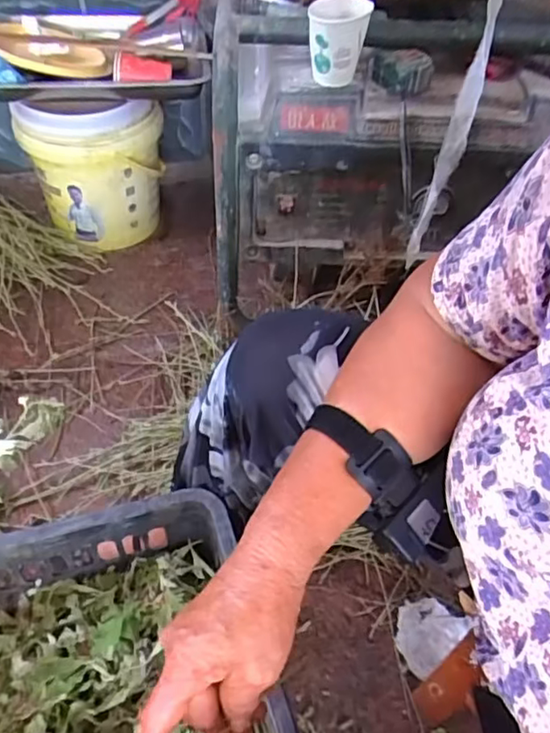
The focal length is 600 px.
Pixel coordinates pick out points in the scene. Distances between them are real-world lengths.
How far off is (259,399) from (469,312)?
18.0 cm

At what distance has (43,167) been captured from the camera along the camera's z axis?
3.886 feet

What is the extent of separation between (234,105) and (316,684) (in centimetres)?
74.2

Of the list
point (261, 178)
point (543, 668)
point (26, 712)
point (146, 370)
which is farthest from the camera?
point (146, 370)

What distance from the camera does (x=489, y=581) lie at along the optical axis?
322mm

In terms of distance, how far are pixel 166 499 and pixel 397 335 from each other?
0.999 ft

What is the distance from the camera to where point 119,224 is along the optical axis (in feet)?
4.160

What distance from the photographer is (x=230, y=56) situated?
73.7 cm

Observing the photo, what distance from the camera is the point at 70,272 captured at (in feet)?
4.058

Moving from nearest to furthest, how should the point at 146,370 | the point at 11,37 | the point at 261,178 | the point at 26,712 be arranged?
the point at 26,712, the point at 261,178, the point at 146,370, the point at 11,37

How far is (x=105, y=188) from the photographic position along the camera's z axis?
3.921 feet

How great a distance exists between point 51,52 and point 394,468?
46.28 inches

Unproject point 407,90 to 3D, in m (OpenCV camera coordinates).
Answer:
(0.171, -0.355, 0.782)

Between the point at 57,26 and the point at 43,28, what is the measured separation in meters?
0.030

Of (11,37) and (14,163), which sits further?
(14,163)

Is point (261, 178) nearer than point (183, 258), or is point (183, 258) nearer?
point (261, 178)

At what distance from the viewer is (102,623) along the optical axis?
574mm

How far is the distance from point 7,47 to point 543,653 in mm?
1299

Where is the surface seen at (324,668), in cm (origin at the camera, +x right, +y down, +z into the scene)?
(6.3, 37.9, 75.0)

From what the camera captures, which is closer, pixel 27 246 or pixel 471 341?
pixel 471 341

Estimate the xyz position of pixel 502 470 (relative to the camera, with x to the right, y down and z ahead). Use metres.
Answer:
(0.110, 0.050, 0.293)

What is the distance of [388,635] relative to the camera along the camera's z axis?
77.7cm

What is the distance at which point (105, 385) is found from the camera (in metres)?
1.045
